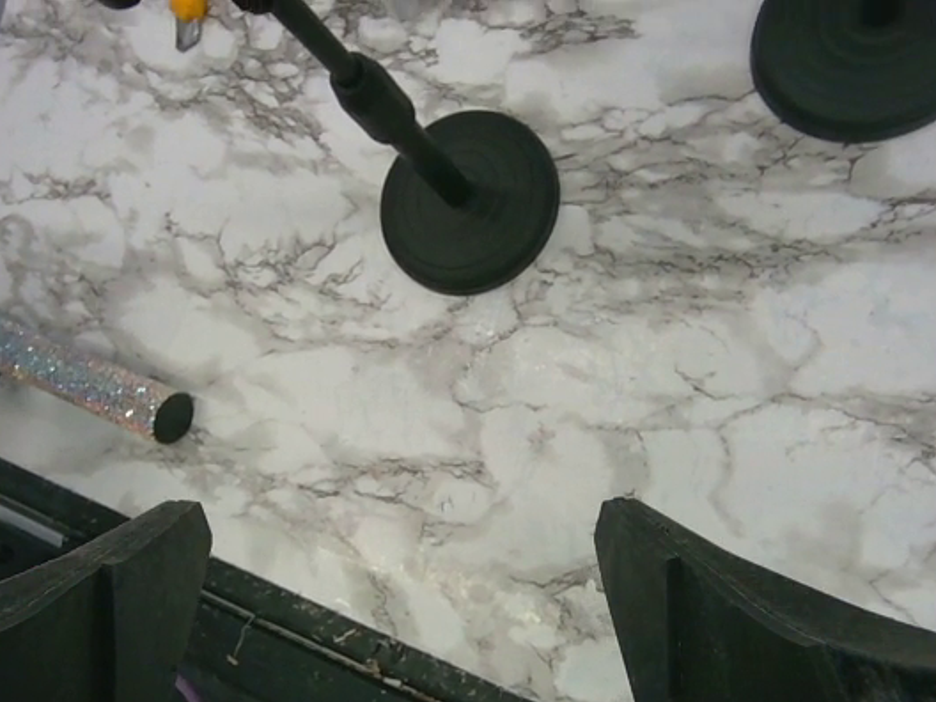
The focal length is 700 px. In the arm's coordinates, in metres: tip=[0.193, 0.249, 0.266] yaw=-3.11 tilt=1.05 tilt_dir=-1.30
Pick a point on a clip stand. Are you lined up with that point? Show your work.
Clip stand: pixel (472, 192)
Where the gripper would land if it went straight down: (597, 515)
Gap right in the image ~ -0.060 m
Gap up in the image ~ 0.187 m
Image right, in the arm's axes = (cos(yaw), sin(yaw)) = (cos(-3.11), sin(-3.11)) = (-1.000, -0.032)
Image up, in the arm's axes = (-sin(yaw), cos(yaw)) = (0.032, -1.000)
Move = gap right * image right + gap up * image up = -0.060 * (-1.000, -0.032) + 0.187 * (0.032, -1.000) = (0.066, -0.185) m
Goal = tip + move = (0.193, 0.249) + (0.066, -0.185) = (0.259, 0.064) m
Length of the move = sqrt(0.066**2 + (-0.185)**2) = 0.196 m
Lined up (within 0.02 m)? 0.196 >= 0.02, so no
